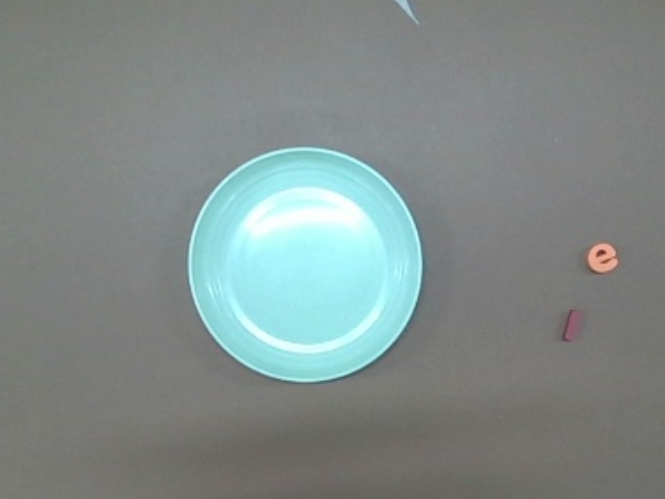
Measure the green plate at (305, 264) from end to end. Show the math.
True size ≈ 20.0 cm
Edge pixels: (305, 147), (305, 383)
Size in pixels = 383 - 147 = 236 px
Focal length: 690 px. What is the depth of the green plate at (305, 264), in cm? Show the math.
Distance = focal length · true size / size in pixels = 690 · 20.0 / 236 = 58.5 cm
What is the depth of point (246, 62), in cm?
58.3
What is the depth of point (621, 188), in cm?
60.1
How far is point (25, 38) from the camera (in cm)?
57.8
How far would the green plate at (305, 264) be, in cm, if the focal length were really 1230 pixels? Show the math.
Distance = focal length · true size / size in pixels = 1230 · 20.0 / 236 = 104.2 cm
